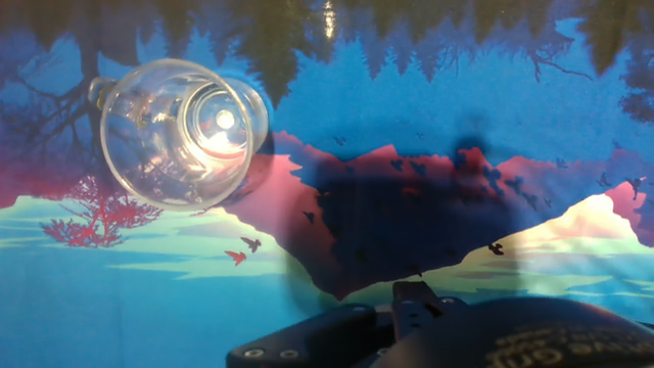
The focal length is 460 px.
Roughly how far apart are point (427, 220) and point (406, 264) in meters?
0.047

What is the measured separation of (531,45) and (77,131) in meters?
0.398

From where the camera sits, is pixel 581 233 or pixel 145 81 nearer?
pixel 145 81

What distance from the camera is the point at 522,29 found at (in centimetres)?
38.9

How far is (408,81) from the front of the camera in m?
0.398

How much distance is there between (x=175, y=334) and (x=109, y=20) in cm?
29.1

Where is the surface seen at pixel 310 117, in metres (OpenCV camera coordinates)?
(-0.021, -0.060, 0.405)

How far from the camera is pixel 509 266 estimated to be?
17.23 inches

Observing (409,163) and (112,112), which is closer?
(112,112)

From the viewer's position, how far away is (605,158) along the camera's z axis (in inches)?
16.29

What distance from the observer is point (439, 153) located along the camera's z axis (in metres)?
0.412

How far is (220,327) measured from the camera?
0.450 meters

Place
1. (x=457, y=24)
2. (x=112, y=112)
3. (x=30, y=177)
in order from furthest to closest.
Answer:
(x=30, y=177) → (x=457, y=24) → (x=112, y=112)

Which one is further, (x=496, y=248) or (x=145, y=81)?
(x=496, y=248)

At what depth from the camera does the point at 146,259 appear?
1.422 feet

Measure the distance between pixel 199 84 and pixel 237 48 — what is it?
44 mm

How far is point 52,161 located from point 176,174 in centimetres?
11.3

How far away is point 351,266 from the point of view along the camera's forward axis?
43.6cm

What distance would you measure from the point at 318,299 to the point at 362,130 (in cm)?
16.7

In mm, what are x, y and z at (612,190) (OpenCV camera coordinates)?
(252, 4, 420)

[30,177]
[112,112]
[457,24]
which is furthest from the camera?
[30,177]

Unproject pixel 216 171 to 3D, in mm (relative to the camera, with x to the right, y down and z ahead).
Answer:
(-104, -13, 409)

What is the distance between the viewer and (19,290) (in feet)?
1.443
